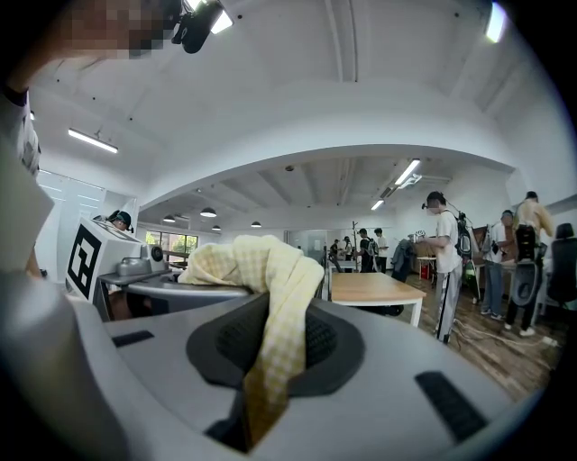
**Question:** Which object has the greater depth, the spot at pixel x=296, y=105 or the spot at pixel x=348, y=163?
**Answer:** the spot at pixel x=348, y=163

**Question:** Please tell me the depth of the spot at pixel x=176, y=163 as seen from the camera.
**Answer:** about 2.06 meters

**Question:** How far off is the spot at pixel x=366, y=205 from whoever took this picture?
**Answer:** about 4.84 meters

